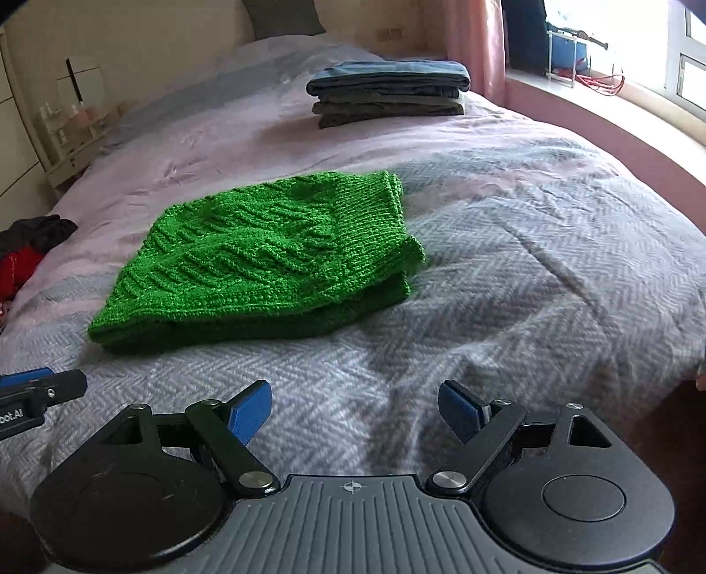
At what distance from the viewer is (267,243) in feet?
0.761

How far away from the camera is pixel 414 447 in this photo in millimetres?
149

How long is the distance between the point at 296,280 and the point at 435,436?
129 mm

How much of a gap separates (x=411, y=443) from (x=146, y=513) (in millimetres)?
131

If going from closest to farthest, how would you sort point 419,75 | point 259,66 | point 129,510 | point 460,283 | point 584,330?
point 129,510
point 584,330
point 460,283
point 419,75
point 259,66

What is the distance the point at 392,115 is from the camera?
54.0cm

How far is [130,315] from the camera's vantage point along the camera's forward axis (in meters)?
0.201

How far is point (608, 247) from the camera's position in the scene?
0.202 meters

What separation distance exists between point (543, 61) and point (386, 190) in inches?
62.25

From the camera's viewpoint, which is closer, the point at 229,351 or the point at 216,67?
the point at 229,351

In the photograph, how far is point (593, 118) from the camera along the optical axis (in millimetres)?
735

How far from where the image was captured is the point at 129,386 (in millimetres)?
180

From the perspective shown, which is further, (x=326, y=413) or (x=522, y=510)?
(x=326, y=413)

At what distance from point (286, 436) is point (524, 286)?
0.169 m

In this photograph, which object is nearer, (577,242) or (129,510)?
(129,510)

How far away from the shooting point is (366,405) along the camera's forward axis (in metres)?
0.172

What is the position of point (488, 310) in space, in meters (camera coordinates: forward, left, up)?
(0.191, -0.081, -0.003)

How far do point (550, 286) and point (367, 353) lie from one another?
0.127 meters

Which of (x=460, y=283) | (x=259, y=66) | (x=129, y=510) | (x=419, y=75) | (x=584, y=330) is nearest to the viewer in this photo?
(x=129, y=510)

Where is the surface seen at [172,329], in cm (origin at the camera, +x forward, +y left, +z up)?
(21.1, 13.5, -1.8)

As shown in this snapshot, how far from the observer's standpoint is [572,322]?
0.160 metres

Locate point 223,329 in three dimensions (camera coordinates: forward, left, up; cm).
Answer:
(21.1, 9.3, -1.7)

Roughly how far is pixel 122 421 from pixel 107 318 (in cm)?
19.4
